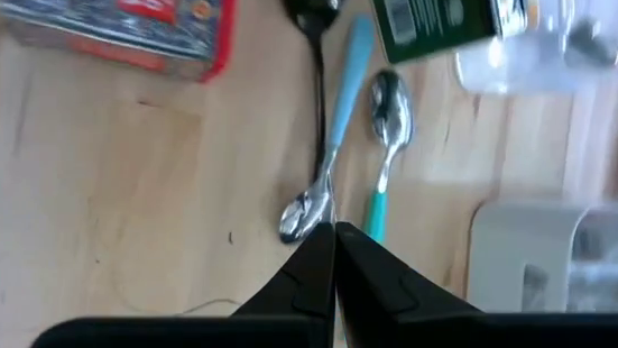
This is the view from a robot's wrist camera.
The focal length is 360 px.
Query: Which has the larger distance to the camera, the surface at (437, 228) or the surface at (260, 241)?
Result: The surface at (437, 228)
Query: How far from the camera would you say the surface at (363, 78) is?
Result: 246 millimeters
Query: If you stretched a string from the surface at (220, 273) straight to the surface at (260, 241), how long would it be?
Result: 29 millimeters
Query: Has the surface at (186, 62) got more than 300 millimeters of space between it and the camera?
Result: No
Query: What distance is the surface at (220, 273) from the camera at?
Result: 210 millimeters
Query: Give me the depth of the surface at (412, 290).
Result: 65 millimeters
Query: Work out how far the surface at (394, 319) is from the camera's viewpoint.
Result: 57 millimeters
